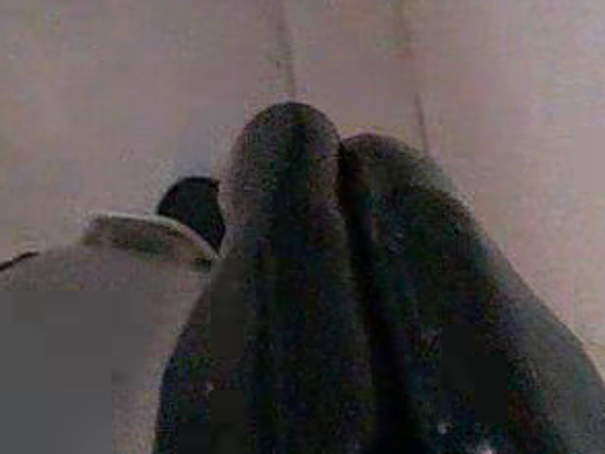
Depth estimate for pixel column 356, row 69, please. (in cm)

63 cm

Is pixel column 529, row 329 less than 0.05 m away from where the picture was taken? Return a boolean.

false

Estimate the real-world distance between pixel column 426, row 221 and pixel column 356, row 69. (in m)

0.57 m

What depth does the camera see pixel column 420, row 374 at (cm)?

6 cm

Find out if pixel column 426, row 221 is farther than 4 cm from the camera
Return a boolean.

true

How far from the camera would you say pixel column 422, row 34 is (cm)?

60 cm

